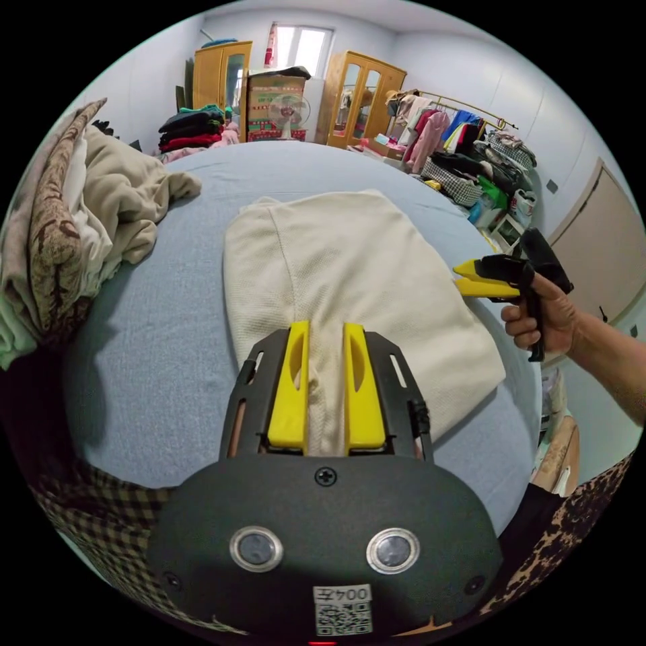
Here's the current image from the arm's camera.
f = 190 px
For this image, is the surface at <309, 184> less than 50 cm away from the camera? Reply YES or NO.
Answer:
YES
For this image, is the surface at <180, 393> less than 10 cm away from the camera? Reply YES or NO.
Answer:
NO
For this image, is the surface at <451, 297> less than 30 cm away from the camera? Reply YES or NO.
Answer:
YES
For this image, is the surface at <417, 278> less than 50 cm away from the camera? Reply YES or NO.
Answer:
YES
